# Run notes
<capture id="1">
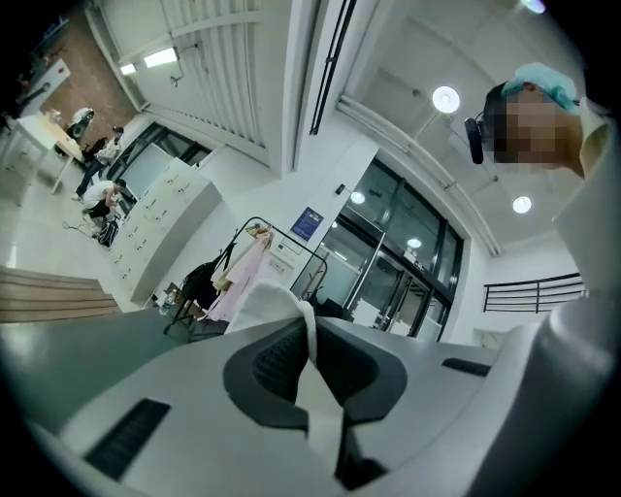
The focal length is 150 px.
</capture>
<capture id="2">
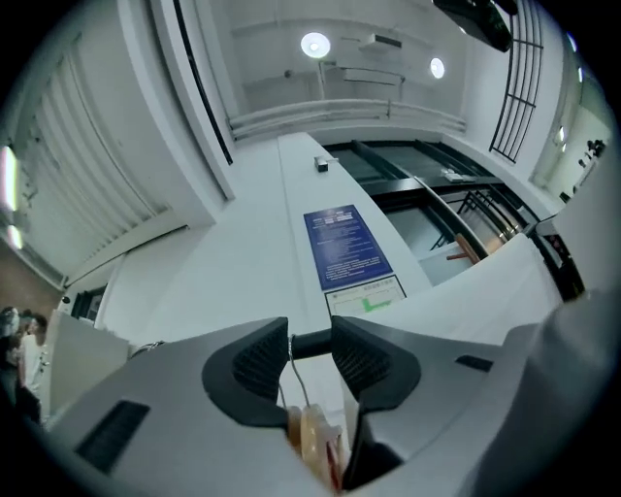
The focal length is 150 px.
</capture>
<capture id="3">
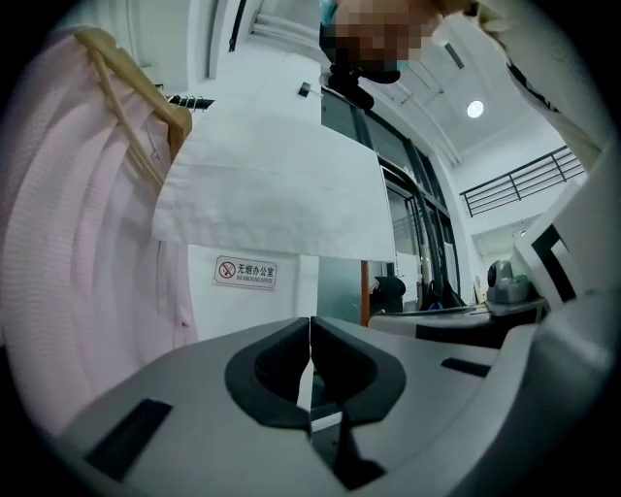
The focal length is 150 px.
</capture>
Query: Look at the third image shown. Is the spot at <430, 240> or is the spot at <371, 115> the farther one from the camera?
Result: spot at <371, 115>
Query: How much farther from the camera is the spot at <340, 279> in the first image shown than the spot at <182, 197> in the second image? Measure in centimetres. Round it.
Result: 168
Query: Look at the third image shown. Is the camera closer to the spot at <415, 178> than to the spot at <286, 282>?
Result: no
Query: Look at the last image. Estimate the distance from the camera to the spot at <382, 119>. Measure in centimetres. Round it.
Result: 247
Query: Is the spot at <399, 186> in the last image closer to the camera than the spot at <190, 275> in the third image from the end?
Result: no
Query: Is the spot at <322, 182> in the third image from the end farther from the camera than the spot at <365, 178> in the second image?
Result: yes
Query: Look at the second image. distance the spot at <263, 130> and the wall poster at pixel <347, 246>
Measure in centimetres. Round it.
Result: 296
